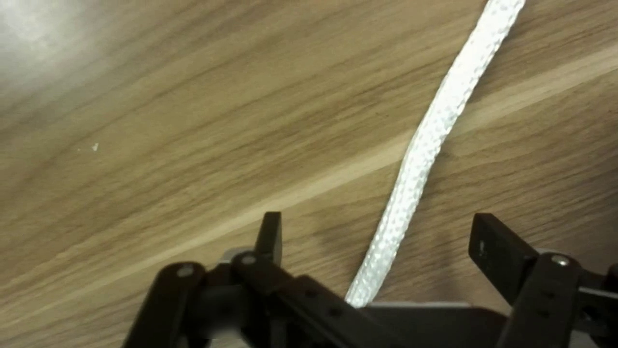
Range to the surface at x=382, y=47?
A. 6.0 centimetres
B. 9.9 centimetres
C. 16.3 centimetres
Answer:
C
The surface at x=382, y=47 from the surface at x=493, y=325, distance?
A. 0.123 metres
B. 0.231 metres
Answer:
A
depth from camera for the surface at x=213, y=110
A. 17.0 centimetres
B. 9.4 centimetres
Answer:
A
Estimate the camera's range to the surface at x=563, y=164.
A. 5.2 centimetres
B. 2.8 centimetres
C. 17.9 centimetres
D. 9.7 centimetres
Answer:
C
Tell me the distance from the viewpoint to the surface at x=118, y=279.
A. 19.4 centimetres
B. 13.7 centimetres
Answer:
A
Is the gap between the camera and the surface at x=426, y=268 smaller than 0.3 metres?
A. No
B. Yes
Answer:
B
